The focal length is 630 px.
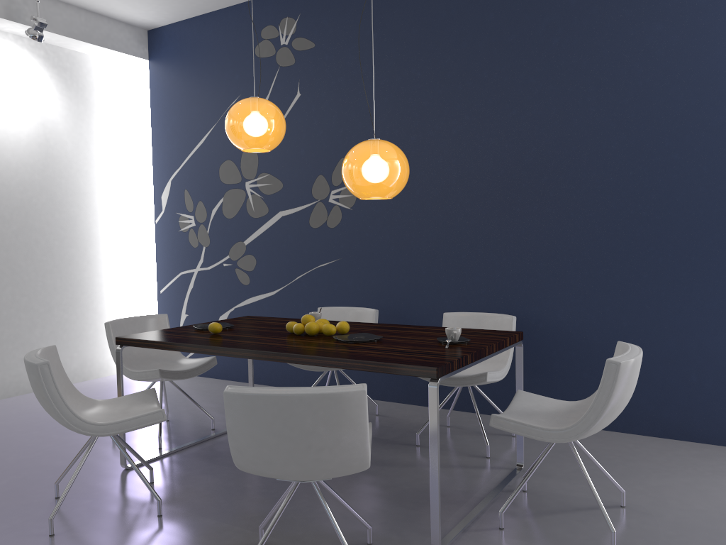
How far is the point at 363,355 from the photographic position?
2.88 m

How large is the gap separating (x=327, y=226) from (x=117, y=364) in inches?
88.3

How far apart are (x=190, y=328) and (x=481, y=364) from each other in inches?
74.1

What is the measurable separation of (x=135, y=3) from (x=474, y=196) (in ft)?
11.8

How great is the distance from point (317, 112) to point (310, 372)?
2249 millimetres

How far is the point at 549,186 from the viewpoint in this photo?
434cm

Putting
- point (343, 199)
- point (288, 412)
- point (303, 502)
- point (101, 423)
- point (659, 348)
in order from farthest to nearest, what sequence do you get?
1. point (343, 199)
2. point (659, 348)
3. point (303, 502)
4. point (101, 423)
5. point (288, 412)

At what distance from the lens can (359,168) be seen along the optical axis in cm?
316

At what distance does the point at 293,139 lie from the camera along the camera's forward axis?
5.49m

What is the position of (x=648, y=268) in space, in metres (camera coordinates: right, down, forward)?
(1.83, -0.03, 4.04)

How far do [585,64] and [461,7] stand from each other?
104cm

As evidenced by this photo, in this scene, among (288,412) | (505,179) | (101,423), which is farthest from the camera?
(505,179)

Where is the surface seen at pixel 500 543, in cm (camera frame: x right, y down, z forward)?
(59, 116, 269)

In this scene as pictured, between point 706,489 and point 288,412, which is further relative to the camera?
point 706,489

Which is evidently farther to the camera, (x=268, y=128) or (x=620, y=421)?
(x=620, y=421)

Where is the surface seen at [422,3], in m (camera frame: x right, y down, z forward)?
(0.45, -2.04, 4.78)

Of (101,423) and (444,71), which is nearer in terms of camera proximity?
(101,423)

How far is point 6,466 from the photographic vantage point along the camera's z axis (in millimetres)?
3776

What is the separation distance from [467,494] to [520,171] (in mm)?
2295

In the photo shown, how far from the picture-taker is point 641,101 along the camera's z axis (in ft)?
13.2

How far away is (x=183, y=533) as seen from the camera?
2848 mm

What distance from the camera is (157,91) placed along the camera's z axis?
6375 millimetres

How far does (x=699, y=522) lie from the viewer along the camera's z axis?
112 inches
